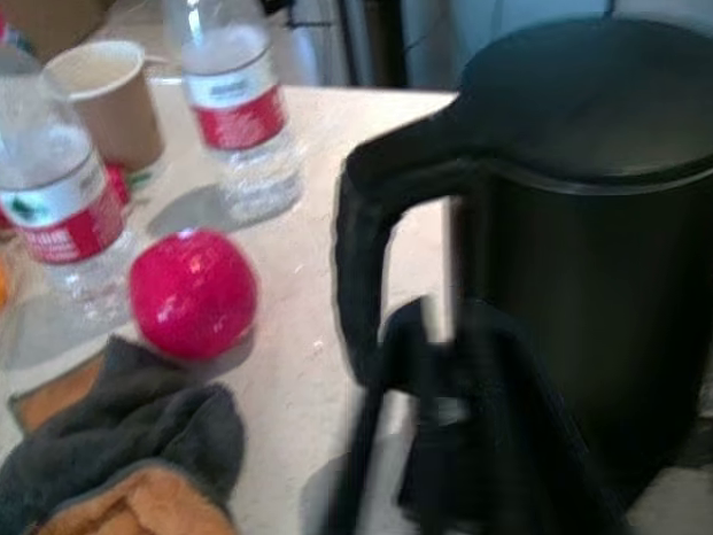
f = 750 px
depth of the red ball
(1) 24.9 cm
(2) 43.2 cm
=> (2)
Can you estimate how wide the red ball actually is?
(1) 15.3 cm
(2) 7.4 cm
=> (2)
